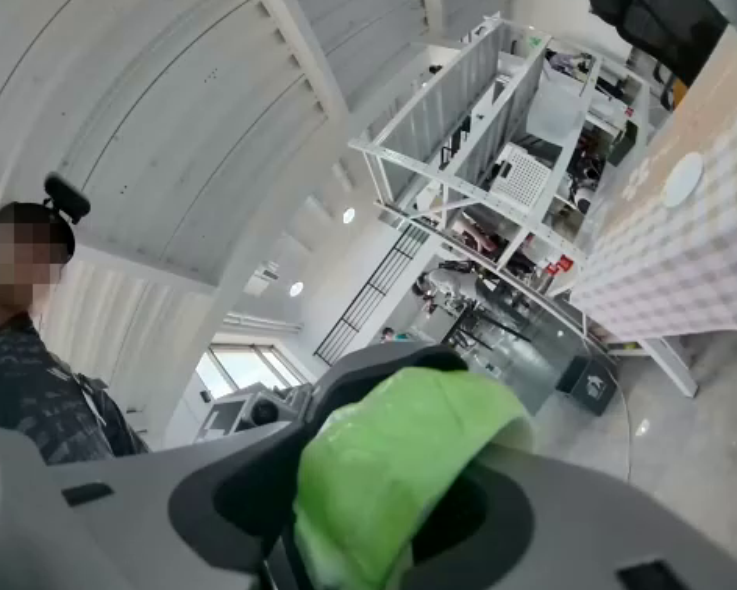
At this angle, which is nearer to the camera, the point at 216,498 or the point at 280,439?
the point at 216,498

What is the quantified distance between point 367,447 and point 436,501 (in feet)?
0.106

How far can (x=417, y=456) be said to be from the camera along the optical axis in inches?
2.79

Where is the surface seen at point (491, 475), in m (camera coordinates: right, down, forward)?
(0.040, 0.056, 0.058)

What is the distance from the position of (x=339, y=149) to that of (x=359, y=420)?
222.9 centimetres

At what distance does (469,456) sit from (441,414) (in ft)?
0.059

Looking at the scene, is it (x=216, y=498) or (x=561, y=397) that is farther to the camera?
(x=561, y=397)

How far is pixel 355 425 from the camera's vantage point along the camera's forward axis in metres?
0.078

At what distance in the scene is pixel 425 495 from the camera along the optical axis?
0.065 m

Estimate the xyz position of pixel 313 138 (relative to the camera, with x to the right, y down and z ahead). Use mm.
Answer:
(-466, -1387, 1825)

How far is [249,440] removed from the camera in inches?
2.79

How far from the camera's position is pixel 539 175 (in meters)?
0.778

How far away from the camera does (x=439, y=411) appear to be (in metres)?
0.080

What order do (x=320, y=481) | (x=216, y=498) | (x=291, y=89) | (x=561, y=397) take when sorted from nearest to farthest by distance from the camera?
(x=216, y=498) → (x=320, y=481) → (x=561, y=397) → (x=291, y=89)

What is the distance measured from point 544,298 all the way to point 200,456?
1409 millimetres

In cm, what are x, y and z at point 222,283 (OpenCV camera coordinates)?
(-130.4, -11.5, 187.9)

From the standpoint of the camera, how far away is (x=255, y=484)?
62 mm

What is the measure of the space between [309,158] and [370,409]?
86.74 inches

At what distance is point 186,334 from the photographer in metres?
1.874

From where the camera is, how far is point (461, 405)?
0.082m

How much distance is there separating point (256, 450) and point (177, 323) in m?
2.489

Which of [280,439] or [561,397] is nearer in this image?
[280,439]

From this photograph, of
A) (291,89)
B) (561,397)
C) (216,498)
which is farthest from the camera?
(291,89)
